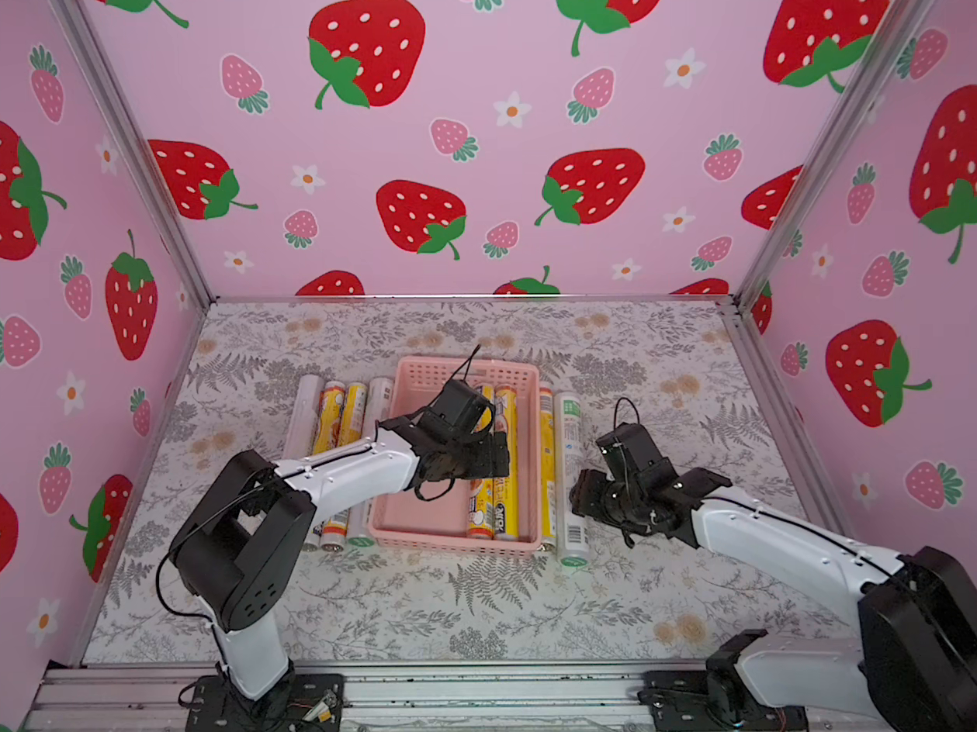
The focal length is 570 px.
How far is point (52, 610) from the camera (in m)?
0.79
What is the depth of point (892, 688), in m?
0.44
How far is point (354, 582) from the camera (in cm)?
85.9
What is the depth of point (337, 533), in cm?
87.6
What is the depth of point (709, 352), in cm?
115.0
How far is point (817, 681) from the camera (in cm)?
54.2
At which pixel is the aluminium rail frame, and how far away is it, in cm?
(81, 724), 74.0 cm
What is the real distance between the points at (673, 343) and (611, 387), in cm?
18.5
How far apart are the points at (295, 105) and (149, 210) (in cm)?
34.7
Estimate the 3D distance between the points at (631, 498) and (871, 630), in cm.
29.9
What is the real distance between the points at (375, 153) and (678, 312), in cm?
71.4
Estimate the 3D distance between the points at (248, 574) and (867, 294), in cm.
98.7
